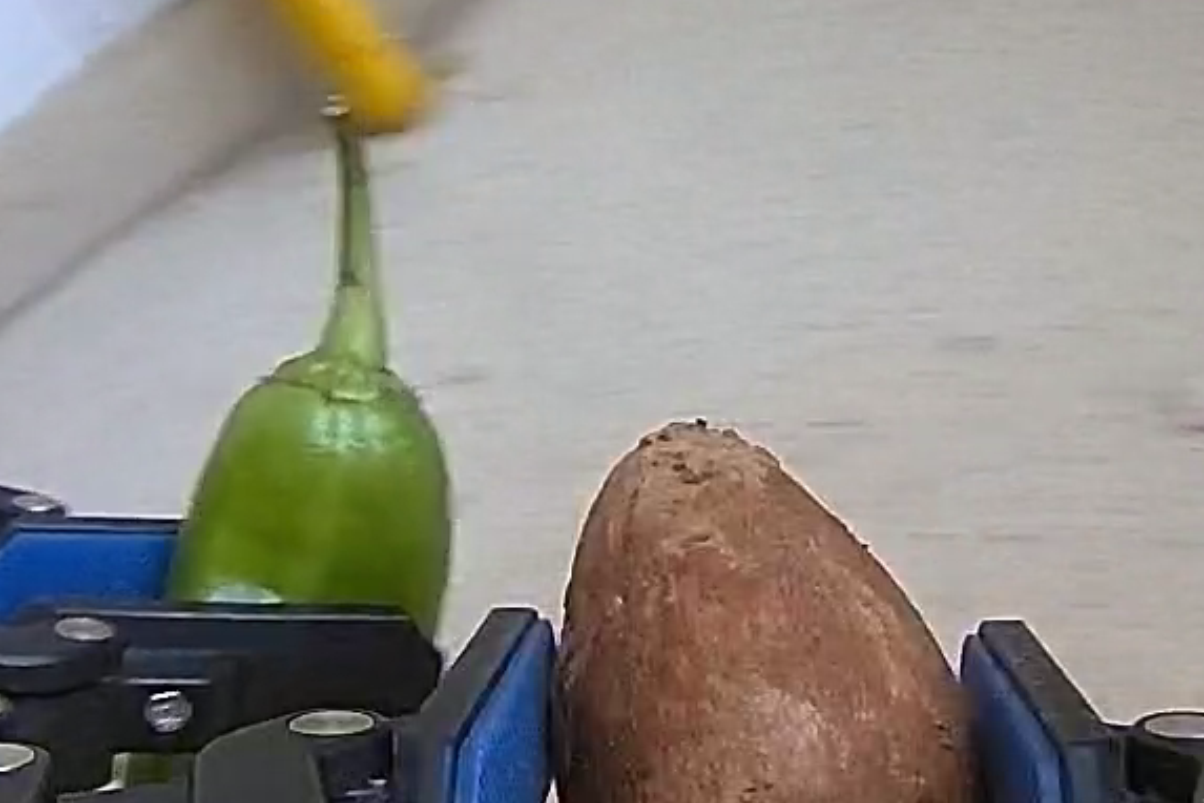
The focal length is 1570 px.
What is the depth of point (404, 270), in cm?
35.3
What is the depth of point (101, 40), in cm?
39.8
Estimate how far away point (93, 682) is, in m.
0.148
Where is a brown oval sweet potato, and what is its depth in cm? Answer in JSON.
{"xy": [755, 715], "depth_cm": 11.1}
